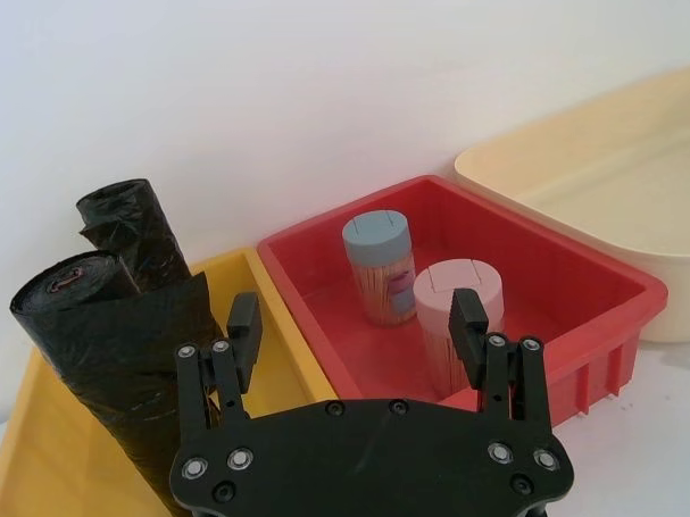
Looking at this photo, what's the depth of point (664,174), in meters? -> Estimated at 0.494 meters.
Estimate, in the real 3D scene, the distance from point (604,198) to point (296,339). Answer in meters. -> approx 0.383 meters
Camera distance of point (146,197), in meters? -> Maybe 0.295 meters.
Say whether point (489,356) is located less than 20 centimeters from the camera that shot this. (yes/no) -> Yes
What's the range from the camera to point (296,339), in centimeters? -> Looks like 27.9 centimeters.
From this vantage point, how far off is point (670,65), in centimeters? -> Looks like 50.8 centimeters.
